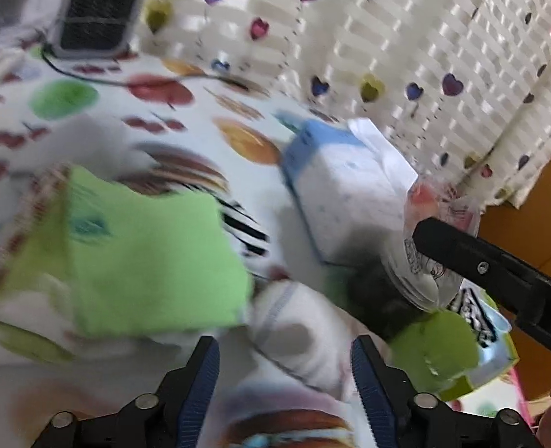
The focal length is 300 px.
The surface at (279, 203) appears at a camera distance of 276 mm.
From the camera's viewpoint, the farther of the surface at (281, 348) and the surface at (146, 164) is the surface at (146, 164).
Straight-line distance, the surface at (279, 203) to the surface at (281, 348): 152 mm.
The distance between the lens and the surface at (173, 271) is 124 mm.
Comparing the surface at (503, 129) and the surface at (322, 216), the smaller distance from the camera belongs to the surface at (322, 216).
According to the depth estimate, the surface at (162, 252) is 127 mm from the camera.
